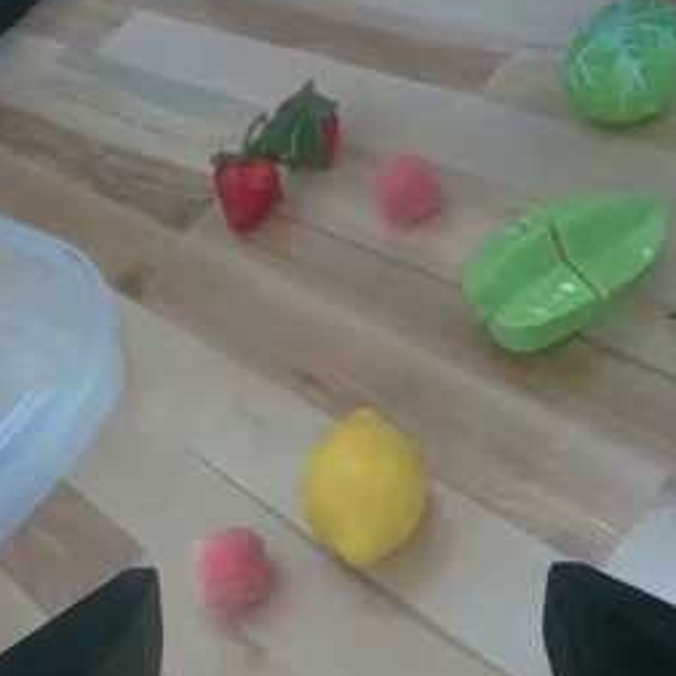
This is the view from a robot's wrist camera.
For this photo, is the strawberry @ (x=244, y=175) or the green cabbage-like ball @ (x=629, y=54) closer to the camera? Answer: the green cabbage-like ball
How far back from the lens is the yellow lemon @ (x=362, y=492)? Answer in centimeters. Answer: approx. 28.7 centimeters
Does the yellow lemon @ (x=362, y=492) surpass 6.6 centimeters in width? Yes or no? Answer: no
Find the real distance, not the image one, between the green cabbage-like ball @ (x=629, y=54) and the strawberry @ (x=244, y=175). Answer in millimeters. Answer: approx. 169 millimeters
